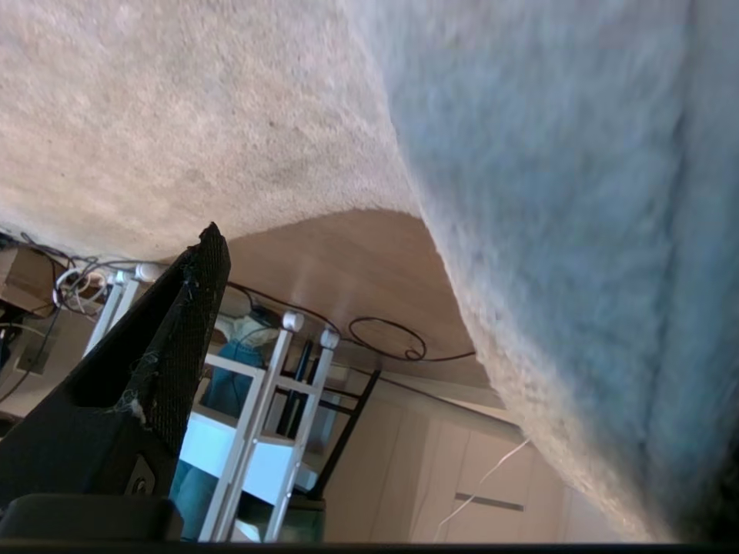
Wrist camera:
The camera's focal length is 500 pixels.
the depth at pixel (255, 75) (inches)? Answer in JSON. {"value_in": 11.7}
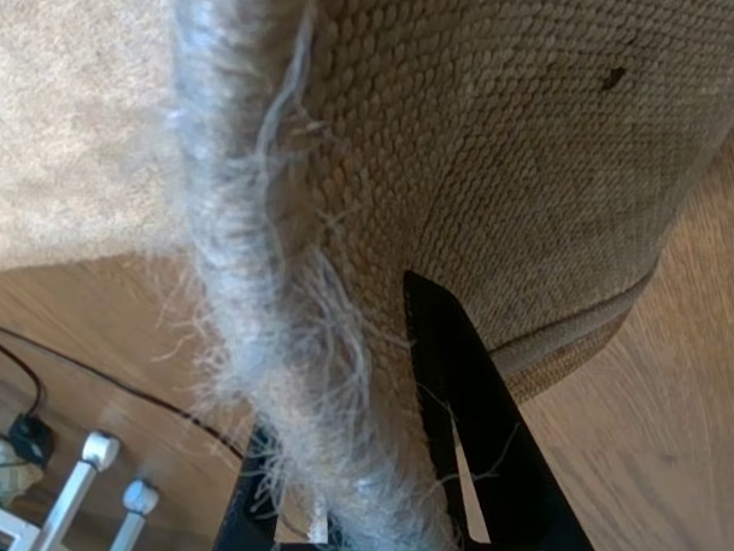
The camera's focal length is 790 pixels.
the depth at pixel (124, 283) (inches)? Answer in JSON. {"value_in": 24.5}
